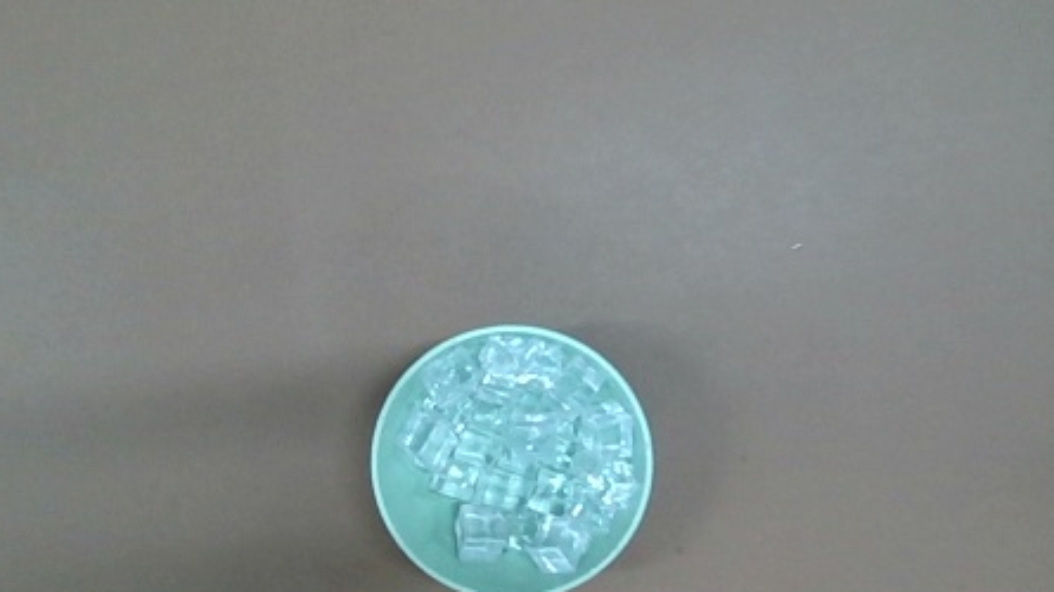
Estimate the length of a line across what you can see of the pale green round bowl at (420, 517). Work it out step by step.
Actual span ≈ 13.5 cm
Edges: (373, 462), (652, 462)
Apparent span = 652 − 373 = 279 px
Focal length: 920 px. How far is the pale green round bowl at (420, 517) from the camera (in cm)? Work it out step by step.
Distance from the camera = focal length × actual span ÷ apparent span = 920 × 13.5 ÷ 279 = 44.5 cm
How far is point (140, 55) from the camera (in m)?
0.46
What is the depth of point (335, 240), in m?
0.47
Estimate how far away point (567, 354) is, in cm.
44.8
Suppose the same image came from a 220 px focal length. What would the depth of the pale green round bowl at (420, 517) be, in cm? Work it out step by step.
Distance from the camera = focal length × actual span ÷ apparent span = 220 × 13.5 ÷ 279 = 10.6 cm
